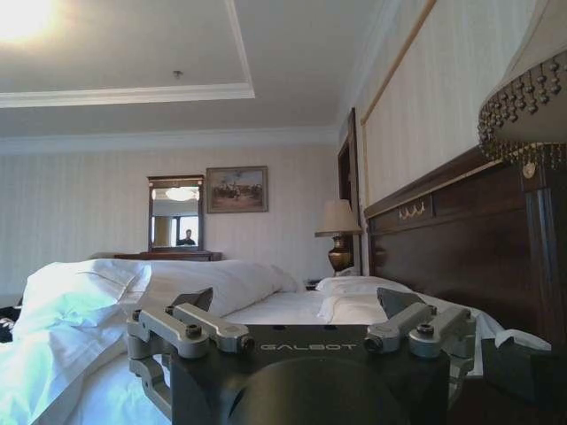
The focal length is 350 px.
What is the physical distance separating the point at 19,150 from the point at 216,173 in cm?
268.0

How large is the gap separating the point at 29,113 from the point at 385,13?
3843mm

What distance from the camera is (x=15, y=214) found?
14.831 ft

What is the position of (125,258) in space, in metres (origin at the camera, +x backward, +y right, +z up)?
(-3.975, -1.767, -0.495)

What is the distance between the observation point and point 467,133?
123.5cm

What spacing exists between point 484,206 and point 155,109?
11.745 ft

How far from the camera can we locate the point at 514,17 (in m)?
0.969

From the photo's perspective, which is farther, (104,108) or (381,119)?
(104,108)

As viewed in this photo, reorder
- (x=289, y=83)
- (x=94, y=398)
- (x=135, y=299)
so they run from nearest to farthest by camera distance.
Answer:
1. (x=94, y=398)
2. (x=135, y=299)
3. (x=289, y=83)

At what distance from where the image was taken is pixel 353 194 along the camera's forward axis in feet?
11.154

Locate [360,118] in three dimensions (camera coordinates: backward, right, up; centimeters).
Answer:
(-315.8, 73.6, 88.3)

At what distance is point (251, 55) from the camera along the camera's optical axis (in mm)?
2873

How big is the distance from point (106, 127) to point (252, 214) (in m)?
2.109

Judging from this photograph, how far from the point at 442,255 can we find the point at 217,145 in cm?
363.0

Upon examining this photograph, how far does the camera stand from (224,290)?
1.616m

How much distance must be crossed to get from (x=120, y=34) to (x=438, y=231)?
2.728 meters

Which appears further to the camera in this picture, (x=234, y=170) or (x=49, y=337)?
(x=234, y=170)

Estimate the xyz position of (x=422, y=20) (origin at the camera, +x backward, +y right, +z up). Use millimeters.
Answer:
(-1624, 674, 917)

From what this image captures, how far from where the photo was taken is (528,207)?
2.690 feet

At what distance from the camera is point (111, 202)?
451.0cm

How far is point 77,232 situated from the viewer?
14.700 feet

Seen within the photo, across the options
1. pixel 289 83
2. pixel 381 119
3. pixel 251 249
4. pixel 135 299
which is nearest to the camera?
pixel 135 299

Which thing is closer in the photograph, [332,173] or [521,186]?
[521,186]
